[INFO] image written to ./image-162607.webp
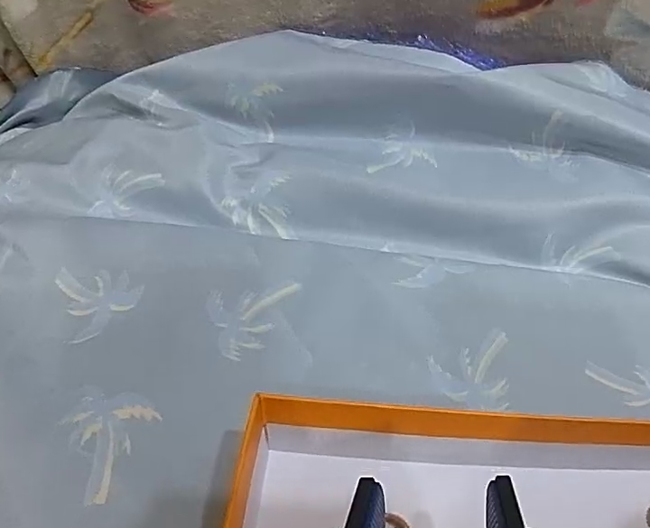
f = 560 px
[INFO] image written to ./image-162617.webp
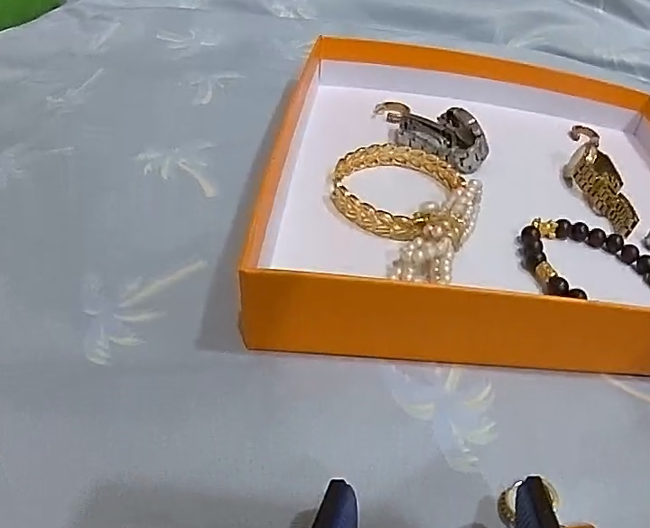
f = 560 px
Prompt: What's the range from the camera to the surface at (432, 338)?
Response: 156 mm

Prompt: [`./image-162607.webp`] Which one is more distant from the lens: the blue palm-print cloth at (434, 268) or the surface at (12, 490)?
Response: the blue palm-print cloth at (434, 268)

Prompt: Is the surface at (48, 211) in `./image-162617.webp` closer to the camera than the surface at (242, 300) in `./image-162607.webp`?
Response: yep

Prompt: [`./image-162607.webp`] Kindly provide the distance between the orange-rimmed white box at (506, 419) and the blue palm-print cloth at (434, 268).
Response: 117 mm

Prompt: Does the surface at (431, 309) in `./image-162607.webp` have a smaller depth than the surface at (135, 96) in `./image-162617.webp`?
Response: yep

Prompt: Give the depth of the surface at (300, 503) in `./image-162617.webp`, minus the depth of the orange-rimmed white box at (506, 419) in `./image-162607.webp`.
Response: -46 mm

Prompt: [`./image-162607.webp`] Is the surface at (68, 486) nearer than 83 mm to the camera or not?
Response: nope

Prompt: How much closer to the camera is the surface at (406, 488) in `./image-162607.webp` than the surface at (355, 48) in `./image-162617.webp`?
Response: 120 mm

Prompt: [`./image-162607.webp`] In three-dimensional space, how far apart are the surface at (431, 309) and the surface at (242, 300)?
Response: 89 mm

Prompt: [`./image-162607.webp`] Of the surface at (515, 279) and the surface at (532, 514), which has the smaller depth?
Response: the surface at (532, 514)

